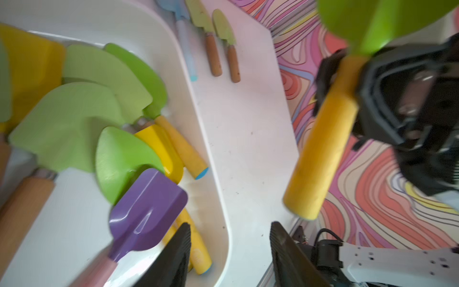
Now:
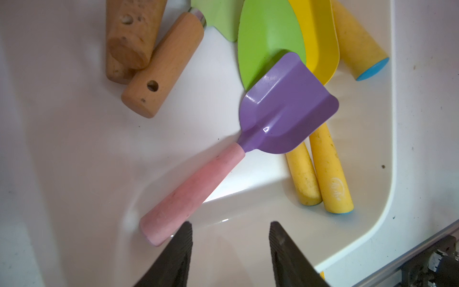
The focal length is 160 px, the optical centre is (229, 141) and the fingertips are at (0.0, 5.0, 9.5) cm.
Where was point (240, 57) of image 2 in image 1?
[103, 182]
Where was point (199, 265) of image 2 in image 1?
out of view
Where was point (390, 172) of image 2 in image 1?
[226, 230]
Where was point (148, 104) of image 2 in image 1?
out of view
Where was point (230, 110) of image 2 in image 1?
[100, 226]
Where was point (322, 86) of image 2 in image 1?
[176, 185]
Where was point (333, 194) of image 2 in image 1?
[196, 261]
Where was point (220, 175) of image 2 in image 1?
out of view
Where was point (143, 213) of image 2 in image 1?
out of view
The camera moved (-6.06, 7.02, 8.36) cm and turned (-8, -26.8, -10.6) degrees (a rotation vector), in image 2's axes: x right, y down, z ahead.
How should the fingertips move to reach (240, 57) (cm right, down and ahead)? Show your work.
Match in image 1: (103, 182)
Lens distortion: small, but non-square pixels can throw off triangulation
Depth ≈ 15.1 cm
Right of the camera ≈ 1.0 cm
Down from the camera ≈ -7.4 cm
From the fingertips = (right, down, depth) − fingertips = (1.0, -7.4, 15.1) − (0.0, 5.0, 9.5) = (1.0, -12.4, 5.6) cm
If I closed now, would that point be between the fingertips? no
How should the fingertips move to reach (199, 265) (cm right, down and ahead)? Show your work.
Match in image 1: out of view, so can't triangulate
Depth ≈ 12.1 cm
Right of the camera ≈ -2.3 cm
Down from the camera ≈ 8.8 cm
From the fingertips = (right, down, depth) − fingertips = (-2.3, 8.8, 12.1) − (0.0, 5.0, 9.5) = (-2.3, 3.8, 2.6) cm
If I closed now, would that point be between the fingertips? no
